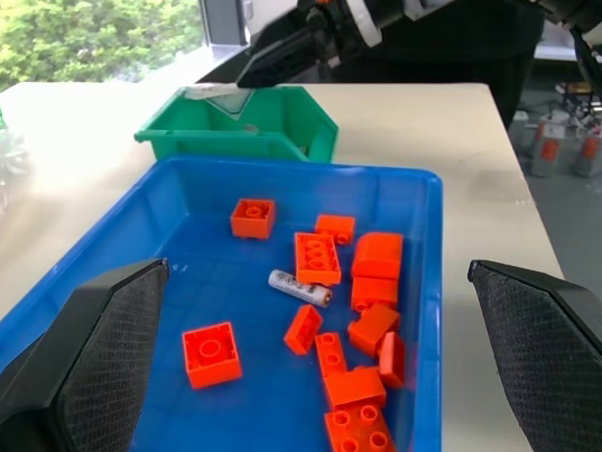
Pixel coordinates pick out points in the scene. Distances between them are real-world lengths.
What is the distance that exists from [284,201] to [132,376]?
30.0 centimetres

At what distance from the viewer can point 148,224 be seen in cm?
34.9

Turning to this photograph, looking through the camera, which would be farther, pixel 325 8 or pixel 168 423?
pixel 325 8

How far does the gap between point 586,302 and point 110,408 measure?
78 mm

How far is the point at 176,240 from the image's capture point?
1.220ft

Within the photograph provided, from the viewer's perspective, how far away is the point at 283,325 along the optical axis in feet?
0.961

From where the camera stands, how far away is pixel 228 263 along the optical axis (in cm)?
34.7

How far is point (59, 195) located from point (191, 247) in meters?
0.197

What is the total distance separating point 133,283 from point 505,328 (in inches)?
2.86

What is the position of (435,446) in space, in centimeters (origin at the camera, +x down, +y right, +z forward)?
(8.8, 5.4, 17.5)

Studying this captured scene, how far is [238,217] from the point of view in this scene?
363mm

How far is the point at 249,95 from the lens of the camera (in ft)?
1.502

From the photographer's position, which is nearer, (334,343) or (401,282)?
(334,343)

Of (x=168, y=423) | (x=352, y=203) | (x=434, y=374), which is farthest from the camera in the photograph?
(x=352, y=203)

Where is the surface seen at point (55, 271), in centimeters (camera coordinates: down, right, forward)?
(2.8, -14.9, 26.2)

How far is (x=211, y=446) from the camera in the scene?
0.229 m

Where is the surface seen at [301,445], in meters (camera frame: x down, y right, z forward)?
(0.115, 0.000, 0.227)

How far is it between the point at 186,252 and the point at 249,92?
0.622ft

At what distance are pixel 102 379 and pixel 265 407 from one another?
19.8 cm

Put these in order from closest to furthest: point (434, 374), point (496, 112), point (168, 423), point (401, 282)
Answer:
point (434, 374)
point (168, 423)
point (401, 282)
point (496, 112)

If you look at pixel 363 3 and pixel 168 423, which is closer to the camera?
pixel 168 423

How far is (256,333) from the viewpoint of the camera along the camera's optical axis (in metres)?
0.289

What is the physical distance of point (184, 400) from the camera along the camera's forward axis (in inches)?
9.90
